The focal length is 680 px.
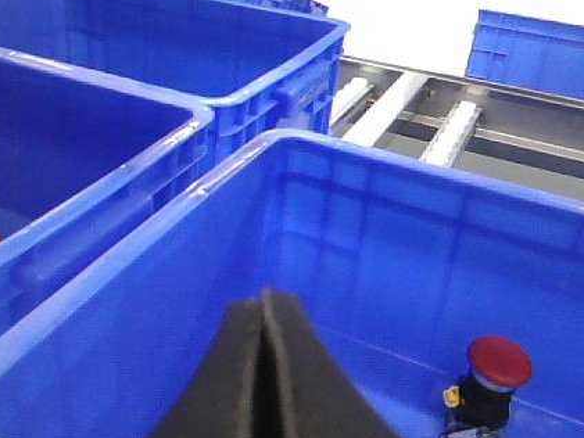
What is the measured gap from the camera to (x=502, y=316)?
0.483 m

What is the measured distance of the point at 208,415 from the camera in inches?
3.14

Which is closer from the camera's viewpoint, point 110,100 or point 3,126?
point 110,100

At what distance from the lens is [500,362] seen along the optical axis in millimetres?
434

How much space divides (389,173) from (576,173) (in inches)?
28.03

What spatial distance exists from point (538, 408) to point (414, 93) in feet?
2.105

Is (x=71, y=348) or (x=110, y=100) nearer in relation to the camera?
(x=71, y=348)

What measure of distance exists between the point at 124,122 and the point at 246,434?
487 mm

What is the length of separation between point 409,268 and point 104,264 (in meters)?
0.234

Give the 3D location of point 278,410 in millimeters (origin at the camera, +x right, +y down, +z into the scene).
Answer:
(-2, 24, 88)

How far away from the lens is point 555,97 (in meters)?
1.094

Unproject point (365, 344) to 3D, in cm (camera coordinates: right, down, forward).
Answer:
(5.6, 9.5, 54.0)

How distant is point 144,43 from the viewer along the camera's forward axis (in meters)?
0.873

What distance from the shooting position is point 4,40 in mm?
838

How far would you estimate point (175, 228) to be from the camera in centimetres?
37.9

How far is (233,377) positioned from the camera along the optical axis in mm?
88

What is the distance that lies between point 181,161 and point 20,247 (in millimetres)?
155

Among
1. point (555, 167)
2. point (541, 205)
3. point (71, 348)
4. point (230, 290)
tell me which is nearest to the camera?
point (71, 348)

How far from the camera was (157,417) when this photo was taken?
1.368ft

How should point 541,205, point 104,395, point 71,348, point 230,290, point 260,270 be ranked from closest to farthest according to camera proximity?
point 71,348 < point 104,395 < point 541,205 < point 230,290 < point 260,270

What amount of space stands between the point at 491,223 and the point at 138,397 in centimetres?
24.4

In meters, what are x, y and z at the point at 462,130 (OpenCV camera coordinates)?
(0.249, -0.130, 1.013)

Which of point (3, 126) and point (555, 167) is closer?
point (3, 126)
